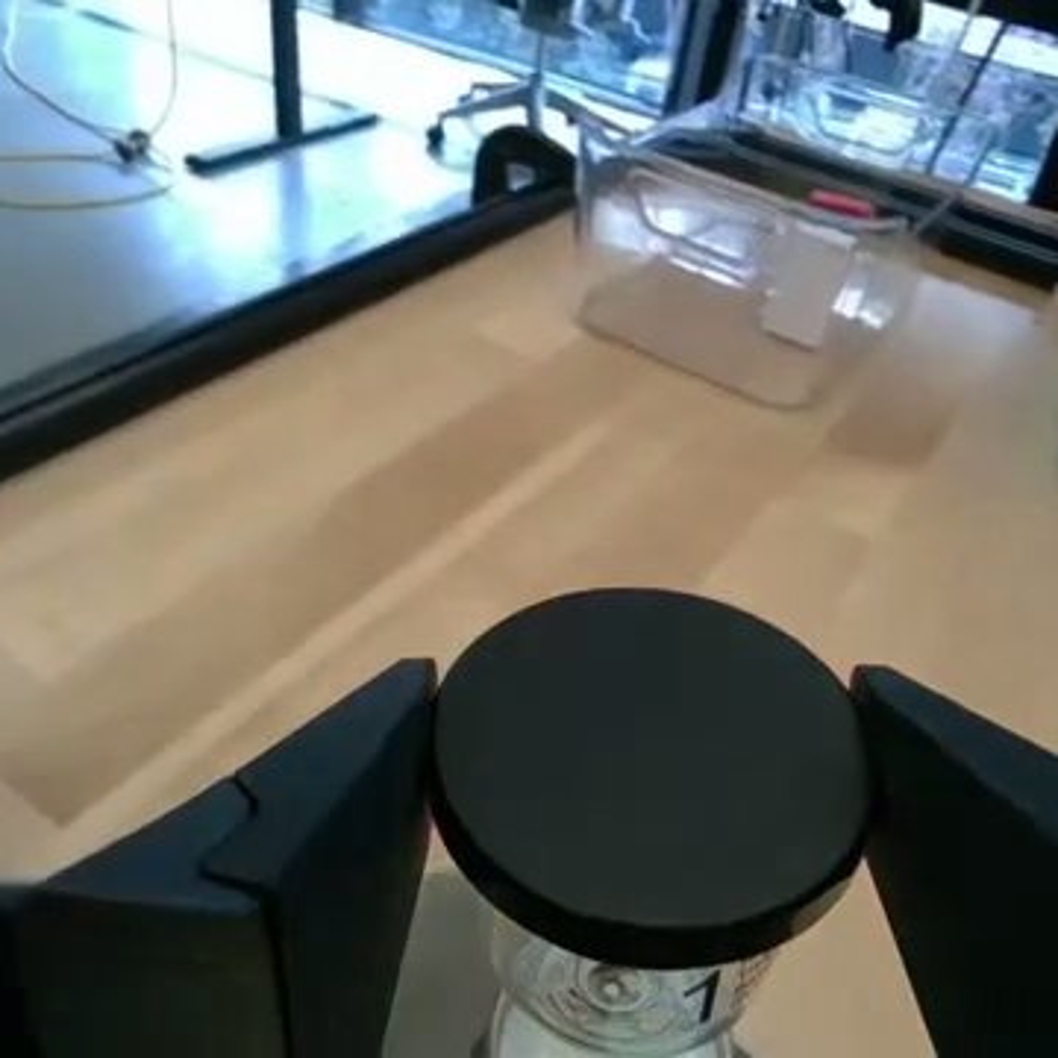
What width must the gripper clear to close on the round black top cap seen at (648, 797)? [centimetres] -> 4.2 centimetres
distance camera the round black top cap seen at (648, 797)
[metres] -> 0.090 metres
